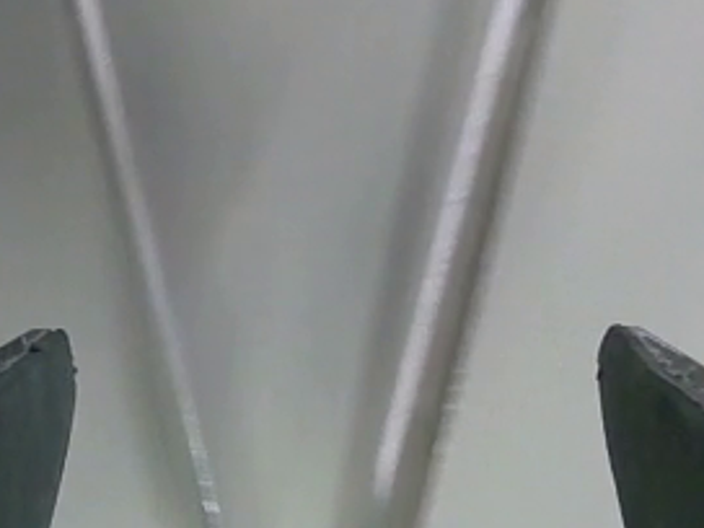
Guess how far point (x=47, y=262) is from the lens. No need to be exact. ~21 centimeters.
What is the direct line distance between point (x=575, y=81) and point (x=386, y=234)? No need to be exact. ~6 centimeters.
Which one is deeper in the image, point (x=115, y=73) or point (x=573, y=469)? Point (x=573, y=469).
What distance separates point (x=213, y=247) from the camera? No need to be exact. ~22 centimeters.
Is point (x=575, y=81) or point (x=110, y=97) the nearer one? Point (x=110, y=97).
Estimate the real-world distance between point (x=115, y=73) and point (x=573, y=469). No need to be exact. ~15 centimeters.
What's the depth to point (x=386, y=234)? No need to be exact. ~23 centimeters.
